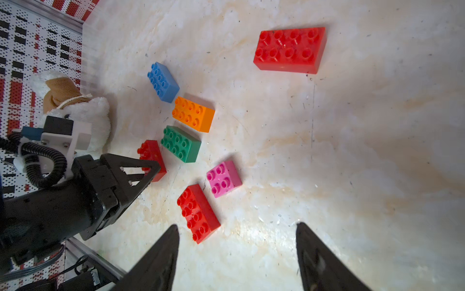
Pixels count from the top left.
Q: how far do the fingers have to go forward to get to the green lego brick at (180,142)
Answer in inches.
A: 6.0 inches
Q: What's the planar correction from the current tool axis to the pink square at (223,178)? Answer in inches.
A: Left: 0.5 inches; down: 1.3 inches
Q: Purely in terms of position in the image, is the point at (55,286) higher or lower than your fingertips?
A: Lower
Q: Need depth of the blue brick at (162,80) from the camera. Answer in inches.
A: 10.8 inches
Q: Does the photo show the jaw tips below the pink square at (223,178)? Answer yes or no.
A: Yes
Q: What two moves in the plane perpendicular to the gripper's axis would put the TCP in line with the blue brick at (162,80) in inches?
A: Left: 4.8 inches; up: 2.1 inches
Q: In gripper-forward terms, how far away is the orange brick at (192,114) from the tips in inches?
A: 6.3 inches
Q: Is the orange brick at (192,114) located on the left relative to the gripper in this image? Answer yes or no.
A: Yes
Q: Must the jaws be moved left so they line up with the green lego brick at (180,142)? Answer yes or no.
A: Yes
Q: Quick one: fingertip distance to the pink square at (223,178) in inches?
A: 4.0 inches
